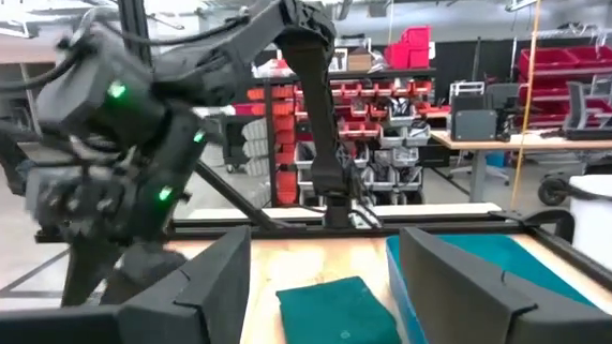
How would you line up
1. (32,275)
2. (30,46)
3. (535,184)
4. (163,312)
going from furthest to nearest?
(30,46) → (535,184) → (32,275) → (163,312)

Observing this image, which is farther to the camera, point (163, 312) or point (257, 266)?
point (257, 266)

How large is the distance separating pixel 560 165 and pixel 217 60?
4496 millimetres

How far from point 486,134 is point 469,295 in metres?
2.411

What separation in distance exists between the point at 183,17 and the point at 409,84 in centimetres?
379.7

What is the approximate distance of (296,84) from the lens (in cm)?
244.4

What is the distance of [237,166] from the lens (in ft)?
11.996

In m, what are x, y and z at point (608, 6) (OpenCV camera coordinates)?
(3.707, -2.025, 4.378)

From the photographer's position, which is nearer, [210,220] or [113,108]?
[113,108]

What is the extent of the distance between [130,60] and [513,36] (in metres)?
5.443

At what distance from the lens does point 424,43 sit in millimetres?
2136

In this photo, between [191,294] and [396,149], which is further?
[396,149]

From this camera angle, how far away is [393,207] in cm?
84.3

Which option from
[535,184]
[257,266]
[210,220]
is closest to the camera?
[257,266]

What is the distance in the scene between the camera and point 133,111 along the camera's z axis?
25.6cm

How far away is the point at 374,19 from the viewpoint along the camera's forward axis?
472.4 cm

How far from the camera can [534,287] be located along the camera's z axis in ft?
0.224

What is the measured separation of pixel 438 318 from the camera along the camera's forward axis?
8.4 centimetres

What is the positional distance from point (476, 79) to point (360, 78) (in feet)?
10.499

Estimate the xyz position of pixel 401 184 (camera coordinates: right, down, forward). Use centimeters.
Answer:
(62.6, 8.6, 229.9)

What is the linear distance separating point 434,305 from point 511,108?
2.657 m

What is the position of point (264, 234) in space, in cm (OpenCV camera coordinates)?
(-8.6, 12.6, 69.9)

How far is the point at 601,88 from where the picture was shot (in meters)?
3.771
